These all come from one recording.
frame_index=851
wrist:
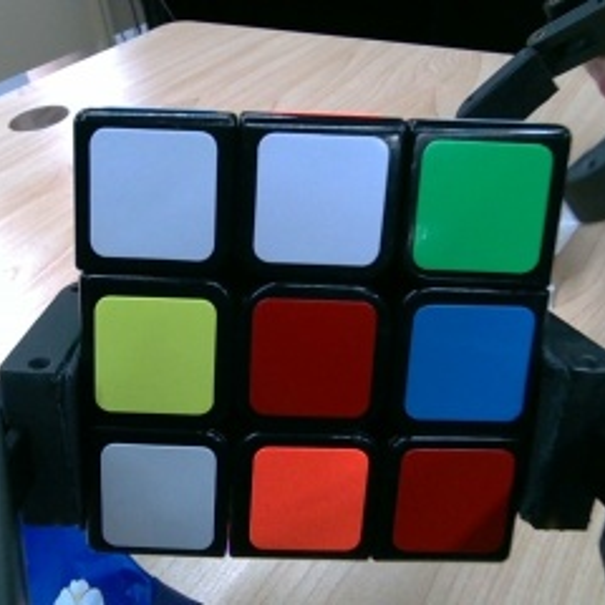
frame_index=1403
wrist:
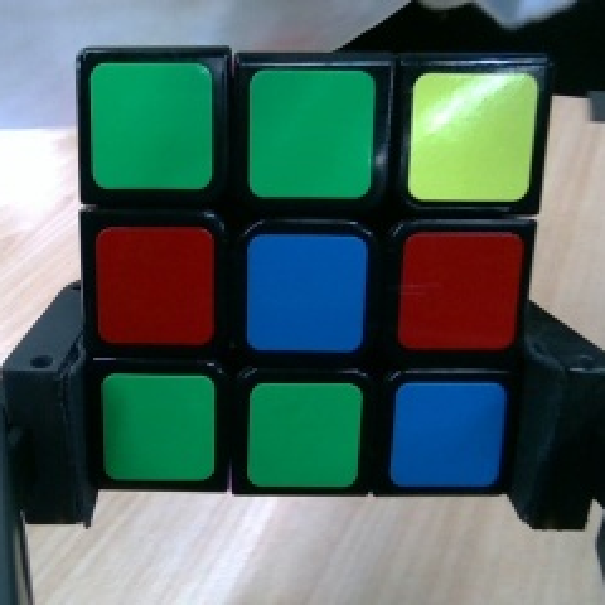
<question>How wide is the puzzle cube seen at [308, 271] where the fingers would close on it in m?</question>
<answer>0.060 m</answer>
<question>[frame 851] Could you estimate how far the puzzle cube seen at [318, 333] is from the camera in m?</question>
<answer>0.071 m</answer>
